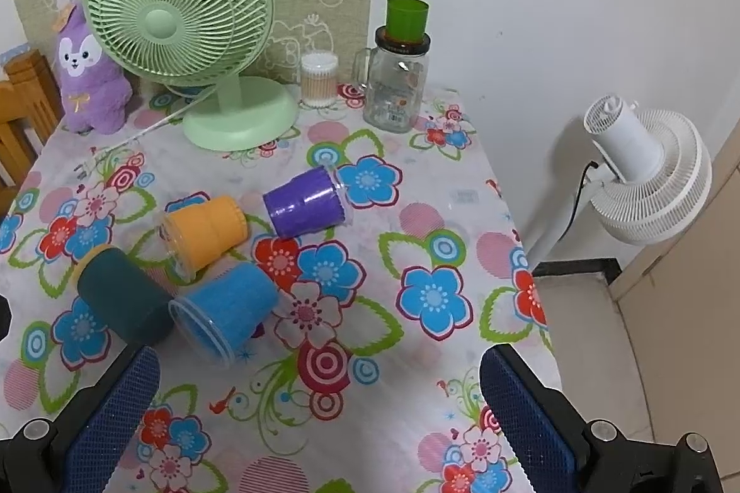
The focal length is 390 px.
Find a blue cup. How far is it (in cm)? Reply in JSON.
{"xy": [228, 310], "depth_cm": 30.9}
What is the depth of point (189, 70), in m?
0.386
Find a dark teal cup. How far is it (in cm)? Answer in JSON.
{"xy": [127, 297], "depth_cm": 32.4}
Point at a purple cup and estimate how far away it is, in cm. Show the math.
Pixel: (307, 204)
Opposite edges: (269, 215), (338, 192)
Size in the image = √((338 − 269)² + (215 − 192)²) = 73 px
Real size ≈ 7.3 cm
Distance from the camera = focal length × real size ÷ size in the image = 390 × 7.3 ÷ 73 = 39.0 cm
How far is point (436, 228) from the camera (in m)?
0.438
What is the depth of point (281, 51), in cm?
58.0
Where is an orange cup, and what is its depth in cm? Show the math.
Pixel: (206, 236)
Opposite edges: (189, 205), (222, 255)
Size in the image = √((222 − 189)² + (255 − 205)²) = 60 px
Real size ≈ 6.0 cm
Distance from the camera = focal length × real size ÷ size in the image = 390 × 6.0 ÷ 60 = 39.0 cm
